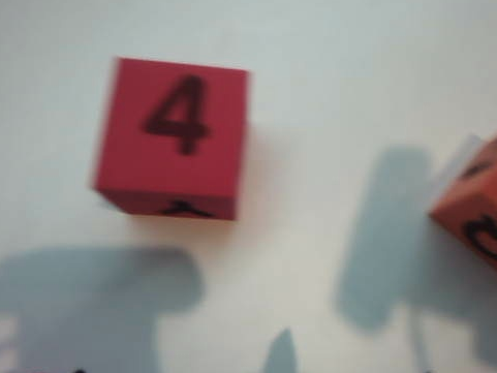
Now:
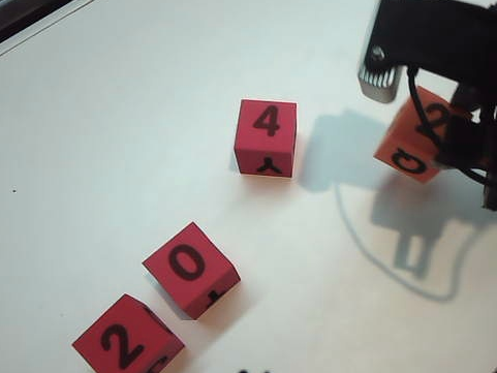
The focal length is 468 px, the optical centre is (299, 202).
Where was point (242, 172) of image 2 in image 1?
[126, 211]
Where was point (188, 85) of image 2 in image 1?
[11, 5]
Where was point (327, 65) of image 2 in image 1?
out of view
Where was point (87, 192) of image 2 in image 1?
out of view
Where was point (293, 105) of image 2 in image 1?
[241, 76]
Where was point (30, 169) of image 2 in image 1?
out of view
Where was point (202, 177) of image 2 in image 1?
[39, 220]
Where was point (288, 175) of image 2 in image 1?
[229, 217]
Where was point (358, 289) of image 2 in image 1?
out of view
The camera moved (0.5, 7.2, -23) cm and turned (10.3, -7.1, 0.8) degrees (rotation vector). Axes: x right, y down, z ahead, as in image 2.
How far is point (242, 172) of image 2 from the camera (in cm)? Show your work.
Match in image 1: (126, 211)
Lens distortion: small
With the camera's turn undone = (126, 211) rotated by (-10.3, 7.1, -0.8) degrees = (187, 297)
Parallax in y = 297 - 172 = 125 px
Pixels from centre = 297 - 202 = 95 px
Depth = (focal length * move down - pixels from centre * move ahead) / parallax = (468 * 7.2 - 95 * (-23)) / 125 = (3369.6 - (-2185)) / 125 = 5554.6 / 125 = 44.4 cm
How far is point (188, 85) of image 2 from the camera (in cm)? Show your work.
Match in image 1: (11, 5)
Lens distortion: small
With the camera's turn undone = (11, 5) rotated by (-10.3, 7.1, -0.8) degrees = (96, 110)
Parallax in x = 96 - 188 = -92 px
Pixels from centre = 96 - 299 = -203 px
Depth = (focal length * move right - pixels from centre * move ahead) / parallax = (468 * 0.5 - (-203) * (-23)) / (-92) = (234 - 4669) / (-92) = -4435 / (-92) = 48.2 cm
